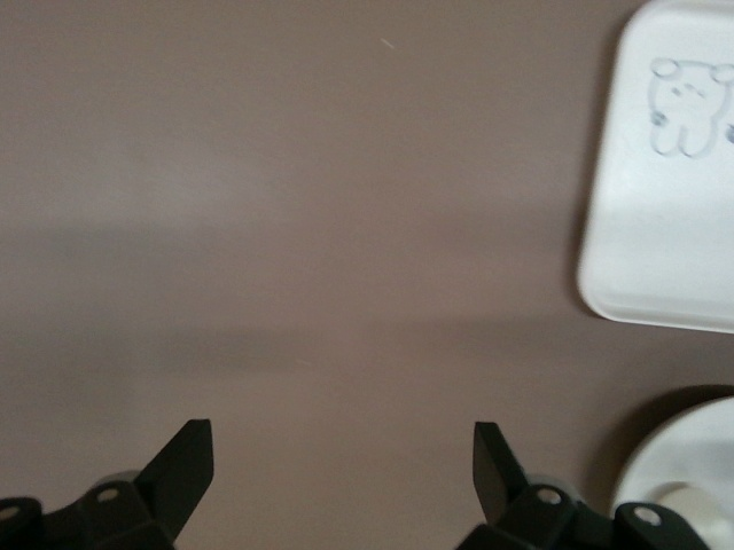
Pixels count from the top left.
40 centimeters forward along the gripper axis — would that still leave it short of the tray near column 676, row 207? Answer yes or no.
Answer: no
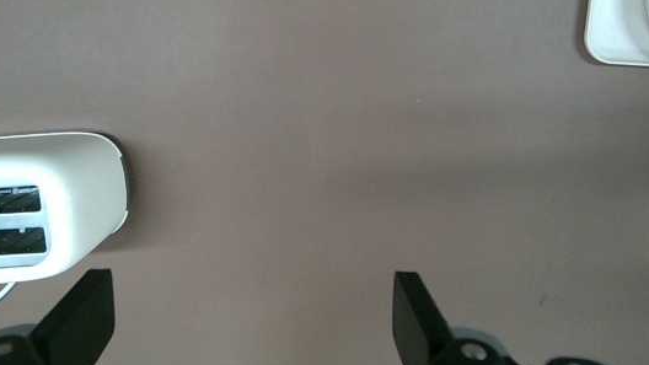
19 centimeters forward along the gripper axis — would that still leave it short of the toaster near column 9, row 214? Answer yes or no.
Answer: yes
